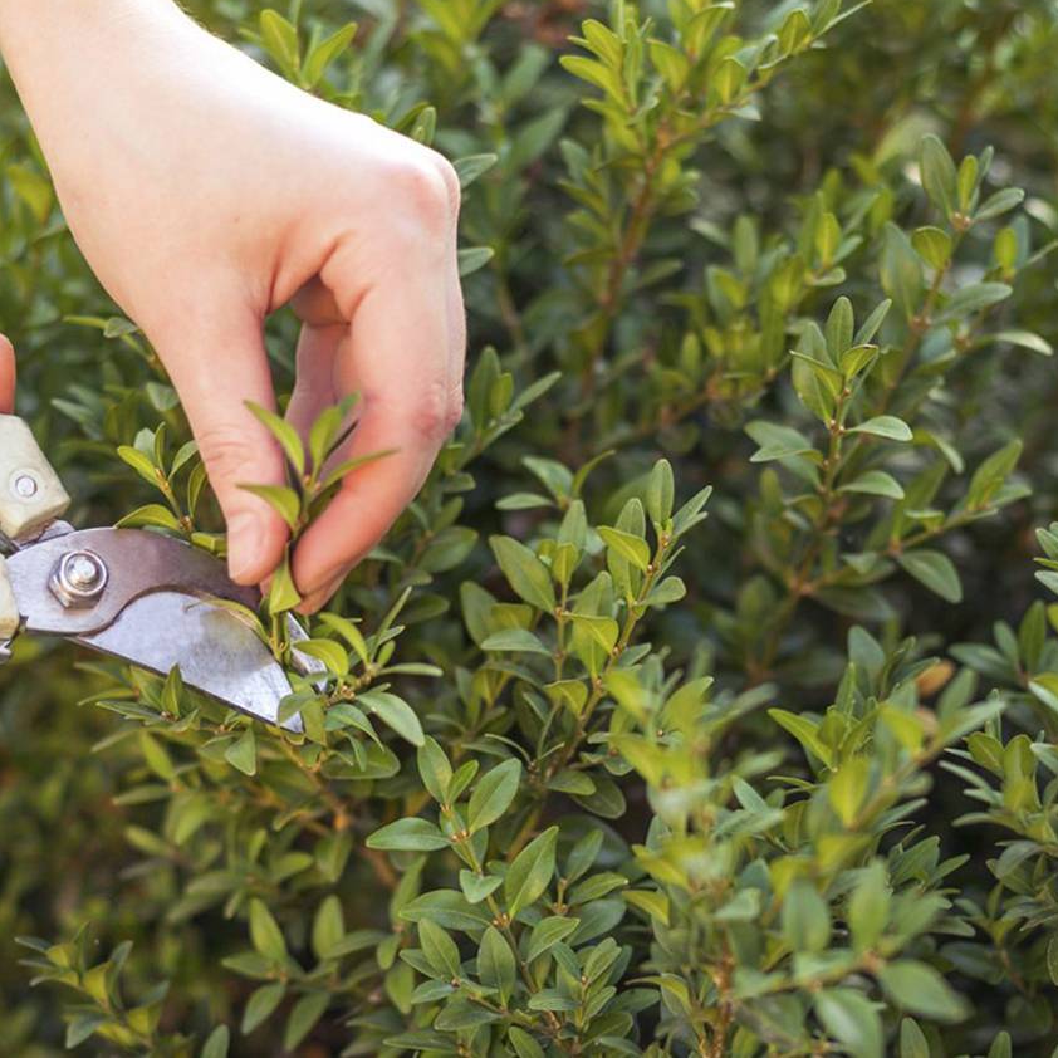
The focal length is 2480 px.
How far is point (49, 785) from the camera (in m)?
0.667
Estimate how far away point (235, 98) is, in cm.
53.4
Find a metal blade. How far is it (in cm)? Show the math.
Location: (155, 613)
Endpoints: (21, 549), (307, 670)
Size in pixels = sqrt((307 - 21)**2 + (670 - 549)**2) = 311 px
True size ~ 6.8 cm
Depth = focal length * true size / size in pixels = 2480 * 6.8 / 311 = 54.2 cm
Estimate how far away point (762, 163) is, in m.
0.684
